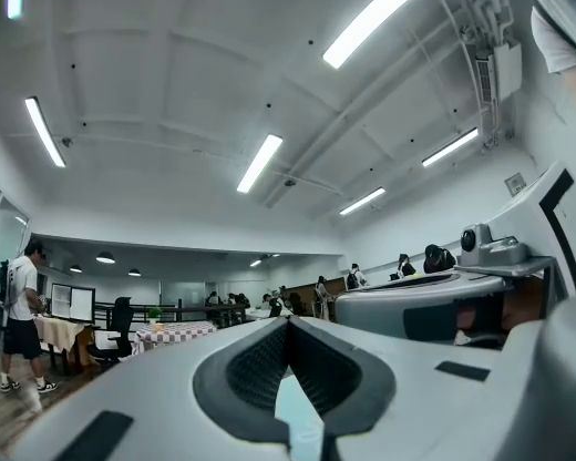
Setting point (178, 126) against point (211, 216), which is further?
point (211, 216)

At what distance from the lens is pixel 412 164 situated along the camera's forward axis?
3.04 m

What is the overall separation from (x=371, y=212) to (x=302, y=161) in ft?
9.10

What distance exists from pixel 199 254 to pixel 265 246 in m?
2.84

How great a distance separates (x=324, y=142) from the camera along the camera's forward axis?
2.68 meters

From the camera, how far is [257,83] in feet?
5.82

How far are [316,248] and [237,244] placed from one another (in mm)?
2221

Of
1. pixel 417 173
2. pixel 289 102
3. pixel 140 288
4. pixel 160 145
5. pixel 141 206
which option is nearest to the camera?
pixel 160 145

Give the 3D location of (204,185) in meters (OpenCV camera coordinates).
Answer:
(-1.866, -1.020, 3.452)

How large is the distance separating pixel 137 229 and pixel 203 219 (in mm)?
1285

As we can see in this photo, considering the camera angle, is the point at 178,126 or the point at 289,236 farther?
the point at 289,236

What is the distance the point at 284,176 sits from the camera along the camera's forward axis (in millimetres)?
3394

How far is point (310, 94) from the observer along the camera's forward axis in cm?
197.1

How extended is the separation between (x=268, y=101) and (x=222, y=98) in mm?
648

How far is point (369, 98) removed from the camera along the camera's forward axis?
75.71 inches

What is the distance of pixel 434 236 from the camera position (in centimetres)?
323.2

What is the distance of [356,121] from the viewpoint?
7.092 feet

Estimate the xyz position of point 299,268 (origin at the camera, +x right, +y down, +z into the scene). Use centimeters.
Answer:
(41.0, 133.4, 572.0)

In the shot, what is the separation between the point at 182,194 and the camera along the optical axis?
3.11 meters

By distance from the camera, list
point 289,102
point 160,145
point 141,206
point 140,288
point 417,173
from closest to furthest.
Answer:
point 160,145, point 289,102, point 141,206, point 417,173, point 140,288

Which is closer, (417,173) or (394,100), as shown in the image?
(394,100)

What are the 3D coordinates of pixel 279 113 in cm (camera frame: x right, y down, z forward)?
(-11.4, -175.2, 222.4)

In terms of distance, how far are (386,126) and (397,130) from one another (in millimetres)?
259
